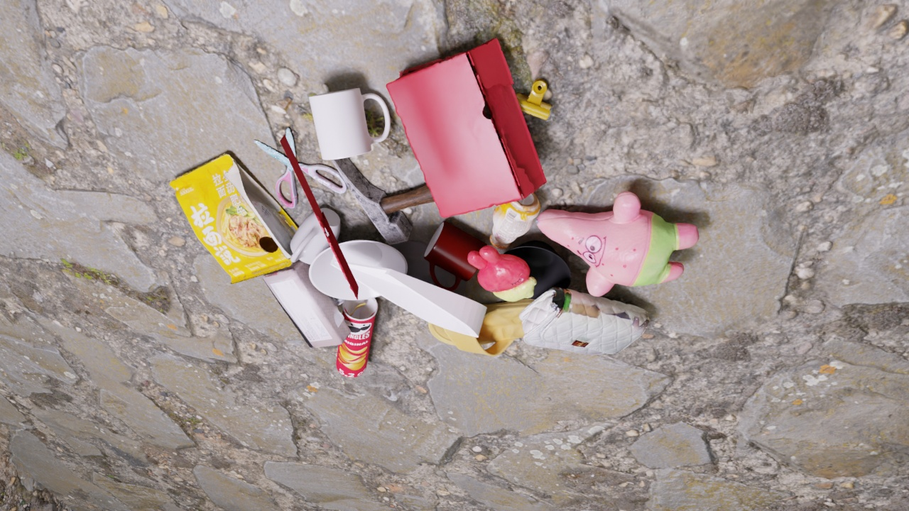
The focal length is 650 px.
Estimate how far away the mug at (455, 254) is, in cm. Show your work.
Edges: (466, 232), (436, 285)
Real size parallel to the image plane ≈ 10.3 cm
Size in the image = √((466 - 436)² + (285 - 232)²) = 61 px
Distance = focal length · real size / size in the image = 650 · 10.3 / 61 = 109.8 cm
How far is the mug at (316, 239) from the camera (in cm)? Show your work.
Edges: (336, 212), (291, 260)
Real size parallel to the image plane ≈ 11.5 cm
Size in the image = √((336 - 291)² + (260 - 212)²) = 66 px
Distance = focal length · real size / size in the image = 650 · 11.5 / 66 = 113.3 cm
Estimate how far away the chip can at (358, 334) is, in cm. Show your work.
Edges: (360, 300), (353, 377)
Real size parallel to the image plane ≈ 16.1 cm
Size in the image = √((360 - 353)² + (377 - 300)²) = 77 px
Distance = focal length · real size / size in the image = 650 · 16.1 / 77 = 135.9 cm
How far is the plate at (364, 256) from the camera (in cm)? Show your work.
Edges: (308, 270), (407, 270)
Real size parallel to the image plane ≈ 17.8 cm
Size in the image = 407 - 308 = 99 px
Distance = focal length · real size / size in the image = 650 · 17.8 / 99 = 116.9 cm
